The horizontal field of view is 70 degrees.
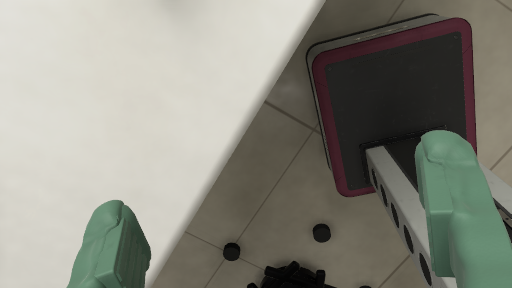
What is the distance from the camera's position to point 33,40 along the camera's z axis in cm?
38.4

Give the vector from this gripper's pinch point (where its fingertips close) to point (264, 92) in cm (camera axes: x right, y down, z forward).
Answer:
(0.3, -7.7, 26.5)

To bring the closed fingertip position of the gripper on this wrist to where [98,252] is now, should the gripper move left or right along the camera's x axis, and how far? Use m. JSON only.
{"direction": "left", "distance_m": 0.055}

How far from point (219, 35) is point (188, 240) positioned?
3.824ft

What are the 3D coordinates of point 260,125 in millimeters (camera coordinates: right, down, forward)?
(15, -62, 1217)

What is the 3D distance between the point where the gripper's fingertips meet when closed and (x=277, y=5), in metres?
0.28

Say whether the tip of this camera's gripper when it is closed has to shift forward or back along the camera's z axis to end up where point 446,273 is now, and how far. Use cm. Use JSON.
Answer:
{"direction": "back", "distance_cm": 3.9}

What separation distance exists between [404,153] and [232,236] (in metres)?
0.76

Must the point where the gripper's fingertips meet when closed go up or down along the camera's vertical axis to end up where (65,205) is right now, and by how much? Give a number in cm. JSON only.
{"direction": "down", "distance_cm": 5.8}

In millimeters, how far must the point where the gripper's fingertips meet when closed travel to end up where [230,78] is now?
275

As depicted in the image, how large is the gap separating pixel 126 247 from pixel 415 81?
917 millimetres

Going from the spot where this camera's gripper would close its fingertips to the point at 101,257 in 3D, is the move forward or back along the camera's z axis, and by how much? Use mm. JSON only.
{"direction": "back", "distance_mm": 25}

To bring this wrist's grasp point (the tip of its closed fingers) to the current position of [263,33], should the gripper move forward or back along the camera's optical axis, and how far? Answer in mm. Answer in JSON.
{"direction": "forward", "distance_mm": 239}

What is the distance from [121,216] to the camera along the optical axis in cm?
12.9

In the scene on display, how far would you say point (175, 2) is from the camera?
364mm

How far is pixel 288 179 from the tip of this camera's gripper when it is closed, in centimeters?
116.7

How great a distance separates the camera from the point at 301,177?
1.29 meters

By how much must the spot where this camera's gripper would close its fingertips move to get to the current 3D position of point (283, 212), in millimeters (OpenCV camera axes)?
(96, 233, 1211)

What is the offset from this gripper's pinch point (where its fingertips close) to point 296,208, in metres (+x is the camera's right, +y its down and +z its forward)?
(0.143, 0.217, 1.202)

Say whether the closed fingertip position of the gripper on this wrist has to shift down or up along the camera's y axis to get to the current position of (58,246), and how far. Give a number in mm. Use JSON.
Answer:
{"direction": "down", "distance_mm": 117}
